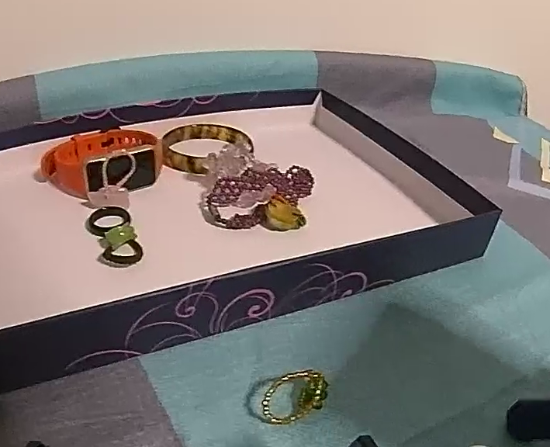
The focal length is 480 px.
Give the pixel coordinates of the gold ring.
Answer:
(292, 396)

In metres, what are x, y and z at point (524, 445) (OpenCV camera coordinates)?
(0.104, 0.081, 0.158)

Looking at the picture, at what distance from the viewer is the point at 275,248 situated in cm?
23.9

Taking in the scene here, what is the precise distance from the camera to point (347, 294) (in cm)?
21.4

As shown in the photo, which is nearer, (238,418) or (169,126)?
(238,418)

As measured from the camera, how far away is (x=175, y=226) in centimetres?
24.4

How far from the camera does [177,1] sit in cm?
37.2

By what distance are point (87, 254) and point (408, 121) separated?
324mm

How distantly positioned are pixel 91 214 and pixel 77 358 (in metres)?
0.101

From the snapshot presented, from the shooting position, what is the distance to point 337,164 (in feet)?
1.087

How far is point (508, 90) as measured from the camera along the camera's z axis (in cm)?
60.4

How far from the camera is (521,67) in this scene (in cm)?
63.3

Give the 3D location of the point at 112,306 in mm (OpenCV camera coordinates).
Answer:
(-54, 27, 151)

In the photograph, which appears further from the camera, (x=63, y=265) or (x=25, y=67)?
(x=25, y=67)

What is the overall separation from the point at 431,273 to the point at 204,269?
11.8 centimetres

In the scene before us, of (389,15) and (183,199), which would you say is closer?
(183,199)

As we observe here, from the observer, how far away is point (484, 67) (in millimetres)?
586

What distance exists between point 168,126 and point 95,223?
0.373ft
